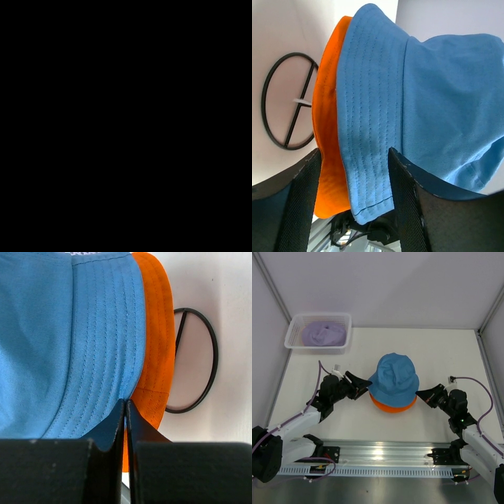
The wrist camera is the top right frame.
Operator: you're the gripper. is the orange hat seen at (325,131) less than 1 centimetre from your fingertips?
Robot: no
